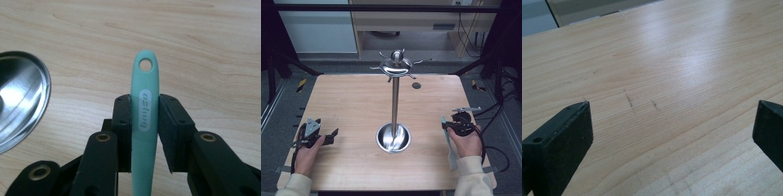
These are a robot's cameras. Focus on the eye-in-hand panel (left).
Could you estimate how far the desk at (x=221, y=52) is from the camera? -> 21.4cm.
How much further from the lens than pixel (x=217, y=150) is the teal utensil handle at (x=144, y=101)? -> 3.6cm.
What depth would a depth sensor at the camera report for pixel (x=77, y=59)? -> 23.7cm.
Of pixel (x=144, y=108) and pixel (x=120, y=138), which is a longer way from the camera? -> Pixel (x=144, y=108).
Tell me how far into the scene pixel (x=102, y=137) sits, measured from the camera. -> 7.2cm.
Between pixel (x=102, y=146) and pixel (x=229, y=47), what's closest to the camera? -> Pixel (x=102, y=146).
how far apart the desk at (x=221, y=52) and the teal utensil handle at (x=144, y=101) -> 16.5cm.
